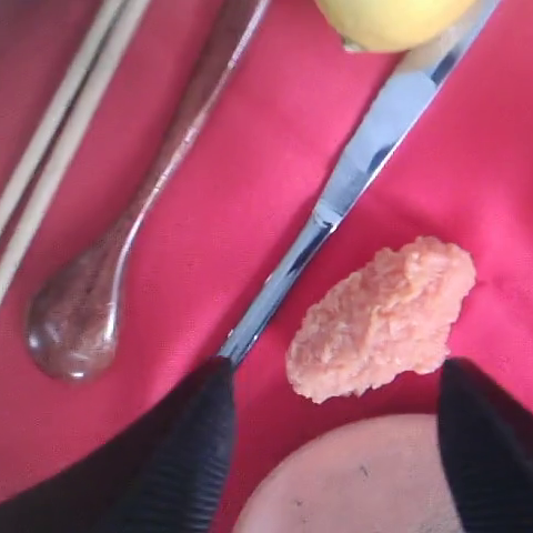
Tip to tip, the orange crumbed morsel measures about seven centimetres.
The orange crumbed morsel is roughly four centimetres across.
